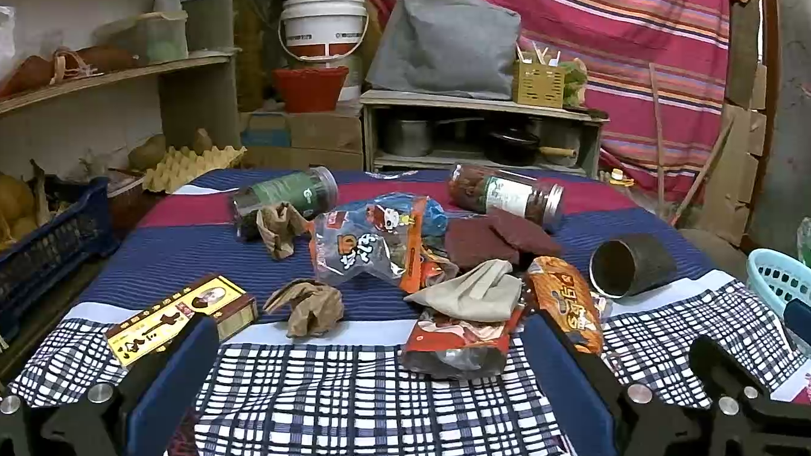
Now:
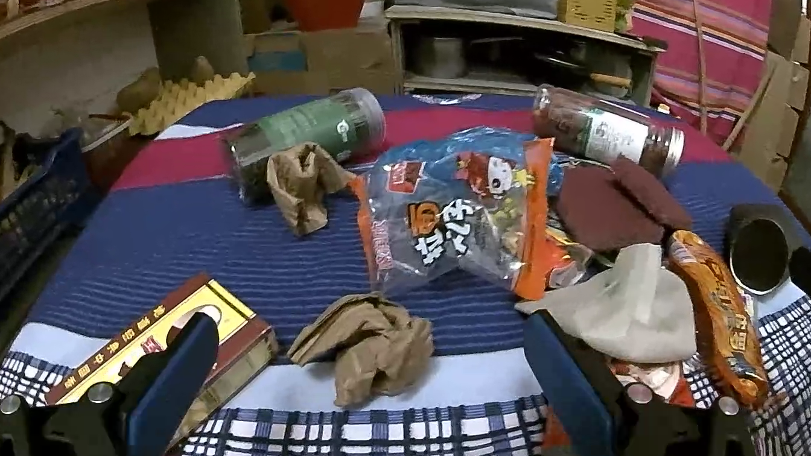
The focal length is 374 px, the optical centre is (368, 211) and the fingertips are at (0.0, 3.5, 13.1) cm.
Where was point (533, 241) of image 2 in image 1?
[413, 257]
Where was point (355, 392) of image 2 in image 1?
[298, 328]
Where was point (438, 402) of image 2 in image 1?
[347, 342]
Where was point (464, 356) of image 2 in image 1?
[366, 321]
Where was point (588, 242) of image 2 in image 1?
[456, 261]
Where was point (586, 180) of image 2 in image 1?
[469, 225]
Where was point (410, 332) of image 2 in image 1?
[328, 292]
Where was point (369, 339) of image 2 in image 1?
[307, 298]
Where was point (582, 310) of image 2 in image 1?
[433, 291]
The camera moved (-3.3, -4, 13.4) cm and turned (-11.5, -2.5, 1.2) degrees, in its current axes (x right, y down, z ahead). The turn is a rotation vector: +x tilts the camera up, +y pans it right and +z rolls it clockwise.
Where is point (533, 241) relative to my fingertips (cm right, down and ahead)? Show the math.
In image 1: (413, 257)
Lens distortion: too large to triangulate
Depth ≈ 17.5 cm
Right of the camera ≈ 8.3 cm
Down from the camera ≈ 1.5 cm
From the fingertips = (right, down, depth) - fingertips = (8.3, 1.5, 17.5) - (0.0, 3.5, 13.1) = (8.3, -2.0, 4.4) cm
Between the fingers? no
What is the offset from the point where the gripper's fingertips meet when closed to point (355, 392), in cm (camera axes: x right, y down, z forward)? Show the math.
In image 1: (298, 328)
Lens distortion: small
With the camera's turn undone = (298, 328) rotated by (11.5, 2.5, -1.2) degrees = (319, 250)
Parallax in y = 250 - 392 = -142 px
Pixels from centre = 250 - 211 = 39 px
Depth = (focal length × move down - pixels from centre × move ahead) / parallax = (374 × (-4) - 39 × 13.4) / (-142) = (-1496 - 522.6) / (-142) = -2018.6 / (-142) = 14.2 cm
Right of the camera ≈ -0.6 cm
Down from the camera ≈ 7.5 cm
From the fingertips = (right, down, depth) - fingertips = (-0.6, 7.5, 14.2) - (0.0, 3.5, 13.1) = (-0.6, 4.0, 1.1) cm
Between the fingers? no
